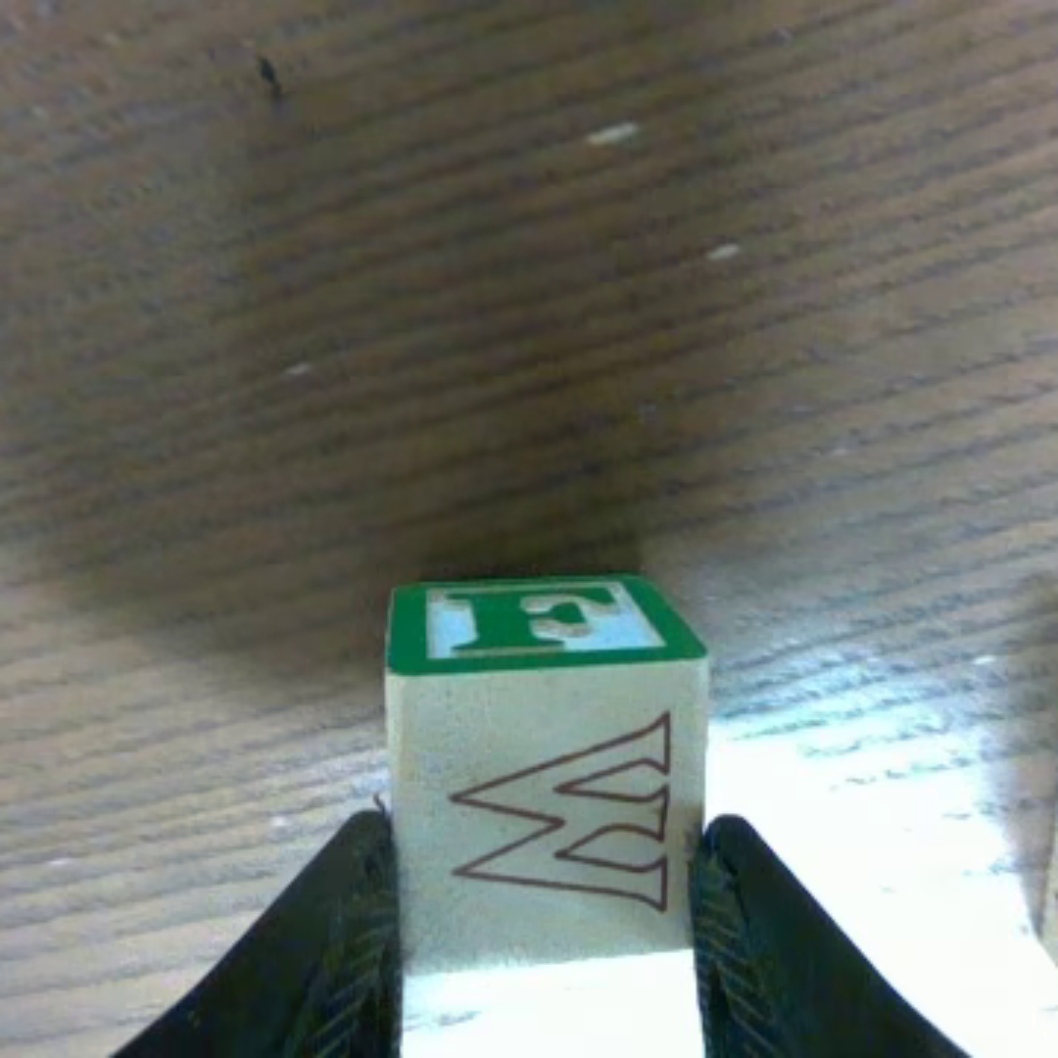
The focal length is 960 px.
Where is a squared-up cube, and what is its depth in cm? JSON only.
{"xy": [548, 671], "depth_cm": 8.6}
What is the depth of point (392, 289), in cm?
10.8
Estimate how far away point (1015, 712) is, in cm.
11.6
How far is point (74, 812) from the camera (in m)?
0.124
